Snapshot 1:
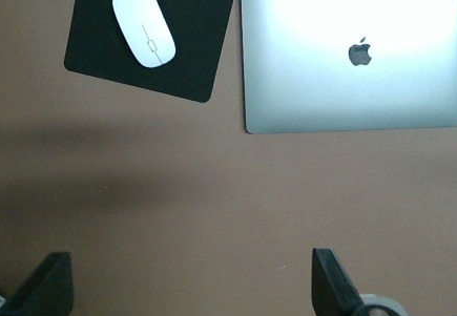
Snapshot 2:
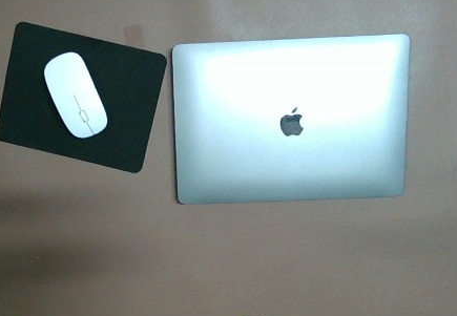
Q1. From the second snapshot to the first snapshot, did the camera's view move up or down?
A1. down

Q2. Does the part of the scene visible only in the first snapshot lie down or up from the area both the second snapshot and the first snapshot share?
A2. down

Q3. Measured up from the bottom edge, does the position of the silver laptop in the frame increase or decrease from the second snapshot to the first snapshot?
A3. increase

